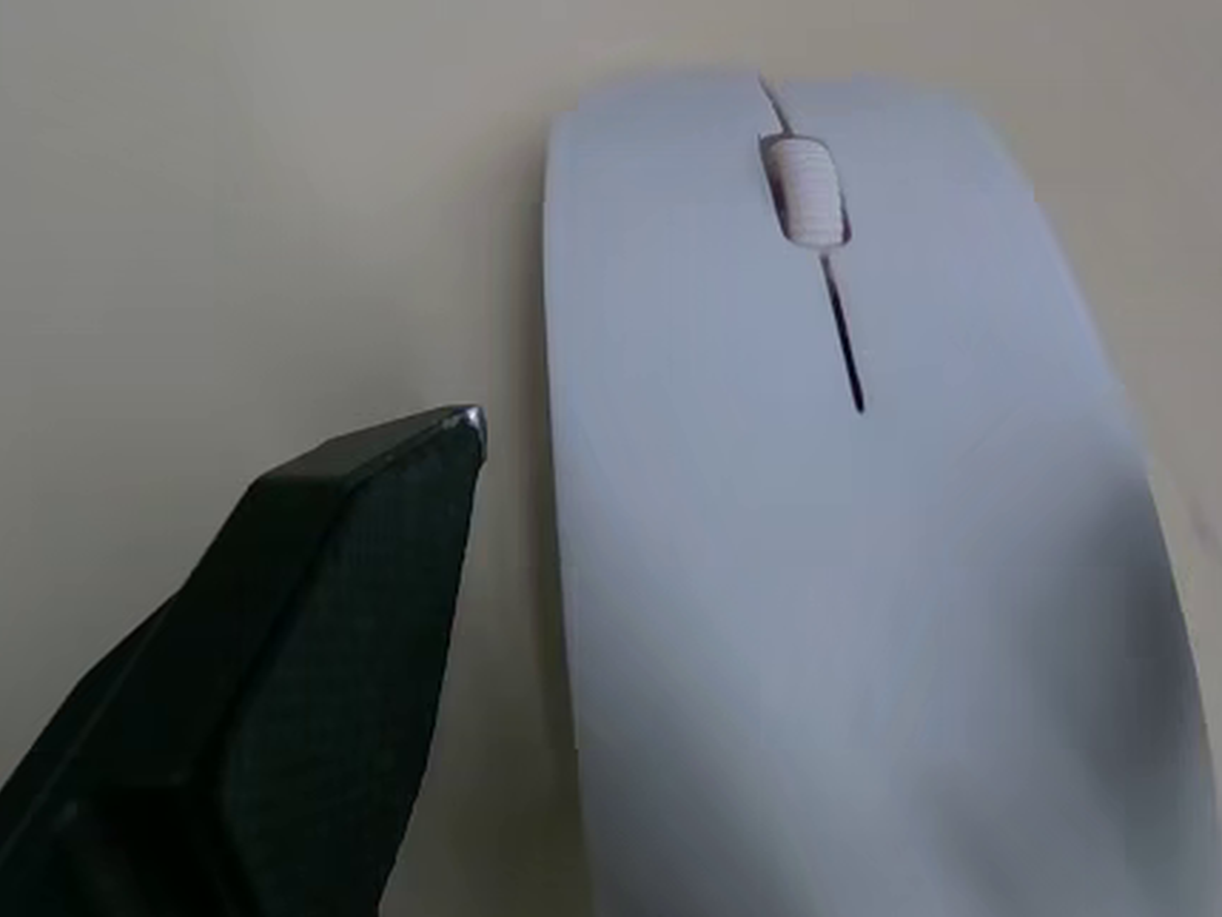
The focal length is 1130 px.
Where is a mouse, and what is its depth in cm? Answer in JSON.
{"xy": [895, 781], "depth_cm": 8.3}
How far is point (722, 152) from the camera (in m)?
0.128
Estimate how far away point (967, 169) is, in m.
0.132
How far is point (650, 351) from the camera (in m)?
0.107
